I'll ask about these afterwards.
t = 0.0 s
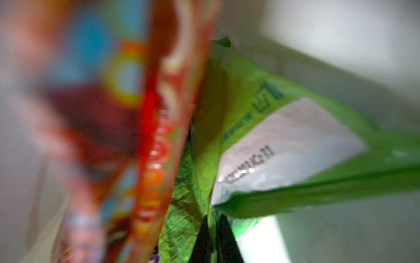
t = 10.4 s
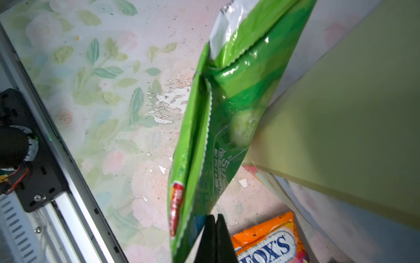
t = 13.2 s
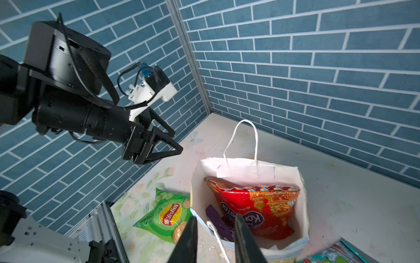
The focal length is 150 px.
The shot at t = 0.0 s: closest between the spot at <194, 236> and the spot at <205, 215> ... The spot at <205, 215>.
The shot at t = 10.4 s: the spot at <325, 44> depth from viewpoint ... 28.9 cm.
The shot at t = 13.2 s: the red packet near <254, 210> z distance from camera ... 35.6 cm.
